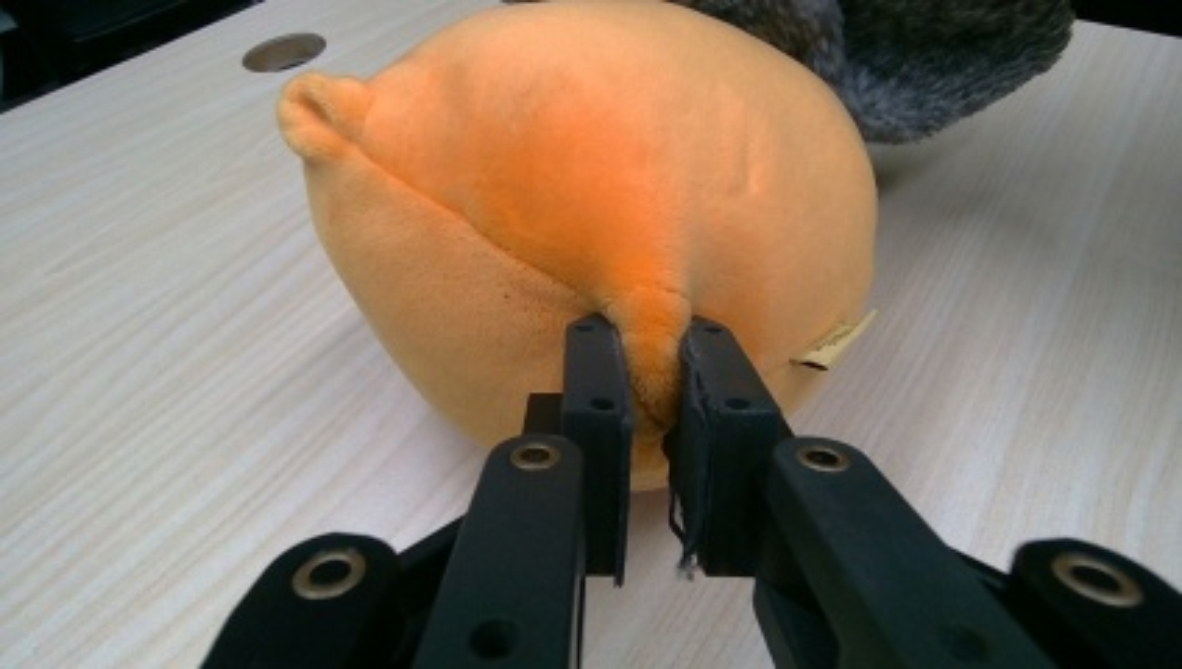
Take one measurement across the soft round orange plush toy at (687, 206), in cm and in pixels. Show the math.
Actual size: about 12.5 cm
Edge pixels: (369, 319), (863, 145)
Size in the image = sqrt((863 - 369)^2 + (319 - 145)^2) = 524 px
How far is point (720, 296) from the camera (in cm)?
11.2
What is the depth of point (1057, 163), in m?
0.246
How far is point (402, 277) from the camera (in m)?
0.138
